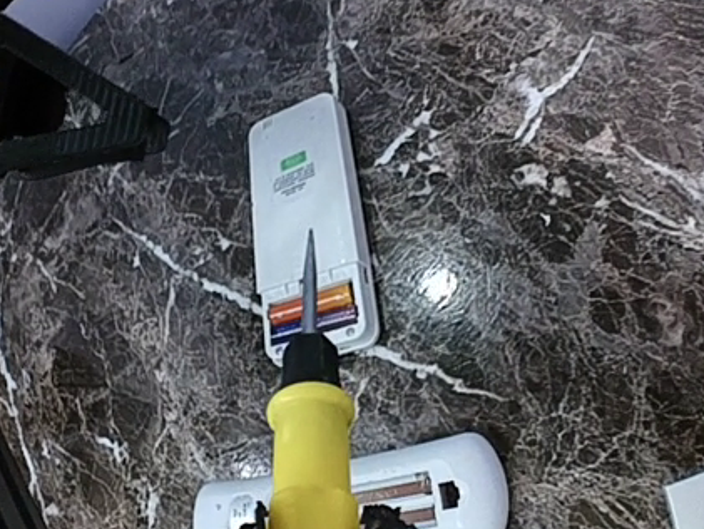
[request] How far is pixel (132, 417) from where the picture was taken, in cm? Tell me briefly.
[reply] Roughly 30.1 centimetres.
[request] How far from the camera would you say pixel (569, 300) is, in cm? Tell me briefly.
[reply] Estimated at 22.1 centimetres.
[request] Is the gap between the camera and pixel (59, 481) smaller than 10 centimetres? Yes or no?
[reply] No.
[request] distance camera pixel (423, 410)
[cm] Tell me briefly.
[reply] 23.2 centimetres from the camera.
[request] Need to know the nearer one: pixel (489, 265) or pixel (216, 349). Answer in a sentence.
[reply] The closer one is pixel (489, 265).
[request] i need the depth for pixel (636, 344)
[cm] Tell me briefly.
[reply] Close to 20.3 centimetres.
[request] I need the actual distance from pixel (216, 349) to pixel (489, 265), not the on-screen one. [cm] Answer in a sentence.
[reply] It comes to 14.5 centimetres.
